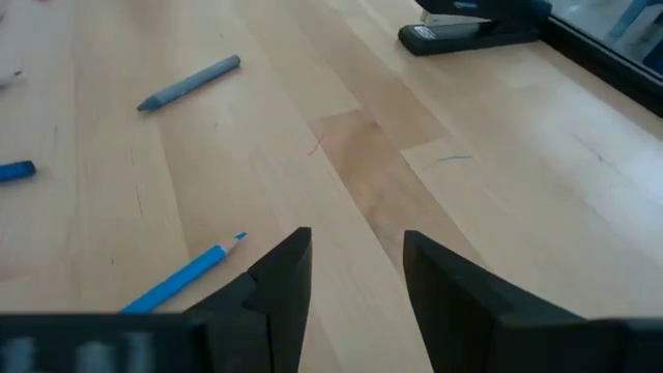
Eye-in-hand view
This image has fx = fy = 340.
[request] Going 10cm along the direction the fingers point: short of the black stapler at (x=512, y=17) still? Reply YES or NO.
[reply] YES
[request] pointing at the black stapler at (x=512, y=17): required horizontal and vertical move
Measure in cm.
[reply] The end effector points straight at the black stapler at (x=512, y=17) after shifting 16.4cm right and 9.3cm up.
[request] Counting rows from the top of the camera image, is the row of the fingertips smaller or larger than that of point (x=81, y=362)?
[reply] The row number is smaller for the fingertips.
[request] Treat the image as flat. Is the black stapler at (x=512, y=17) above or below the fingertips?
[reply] The black stapler at (x=512, y=17) appears above the fingertips in the image.
